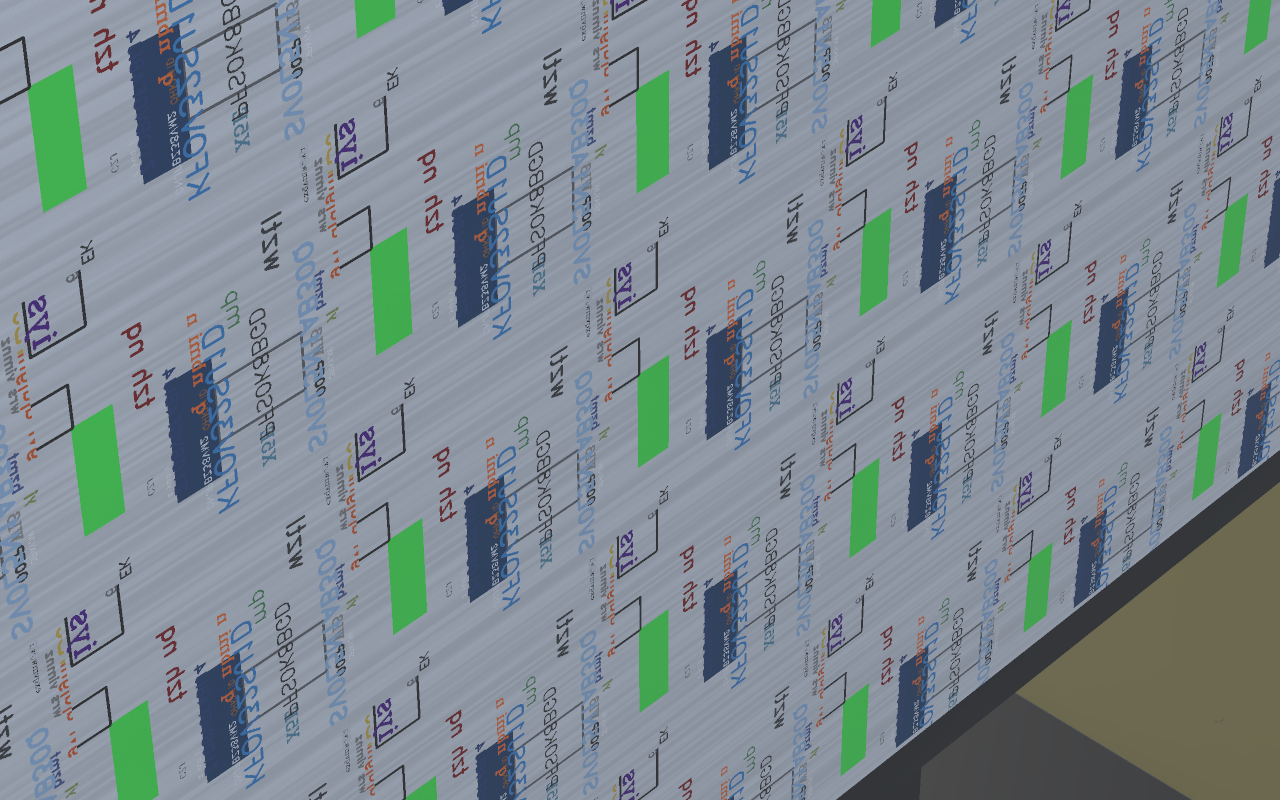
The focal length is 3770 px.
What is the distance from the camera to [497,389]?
58.6 centimetres

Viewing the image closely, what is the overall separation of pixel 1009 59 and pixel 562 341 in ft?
0.37

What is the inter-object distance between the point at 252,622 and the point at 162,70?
103 mm

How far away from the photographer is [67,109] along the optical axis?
487 millimetres

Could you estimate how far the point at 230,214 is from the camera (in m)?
0.52

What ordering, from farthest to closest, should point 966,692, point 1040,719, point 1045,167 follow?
1. point 1040,719
2. point 966,692
3. point 1045,167

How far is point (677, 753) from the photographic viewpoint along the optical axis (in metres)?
0.68

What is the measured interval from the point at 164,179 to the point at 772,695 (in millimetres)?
224

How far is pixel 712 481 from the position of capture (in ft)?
2.12

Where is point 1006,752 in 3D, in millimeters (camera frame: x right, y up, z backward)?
(84, -81, -862)

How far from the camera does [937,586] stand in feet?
2.38

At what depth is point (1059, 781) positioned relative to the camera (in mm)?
854

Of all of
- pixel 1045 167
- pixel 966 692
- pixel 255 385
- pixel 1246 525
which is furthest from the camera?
pixel 1246 525

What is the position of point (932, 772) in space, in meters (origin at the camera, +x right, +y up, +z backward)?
(0.067, -0.085, -0.857)

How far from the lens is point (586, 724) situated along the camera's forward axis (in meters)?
0.65

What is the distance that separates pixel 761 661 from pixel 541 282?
12.8cm

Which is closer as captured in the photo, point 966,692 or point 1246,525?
point 966,692

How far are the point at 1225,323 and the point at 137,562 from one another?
0.984 feet

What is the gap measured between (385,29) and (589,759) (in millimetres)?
174

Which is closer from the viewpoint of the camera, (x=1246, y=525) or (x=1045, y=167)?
(x=1045, y=167)

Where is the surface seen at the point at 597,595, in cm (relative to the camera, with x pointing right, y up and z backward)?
(-0.7, -3.3, -63.5)

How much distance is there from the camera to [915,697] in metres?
0.74

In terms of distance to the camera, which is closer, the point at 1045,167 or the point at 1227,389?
the point at 1045,167
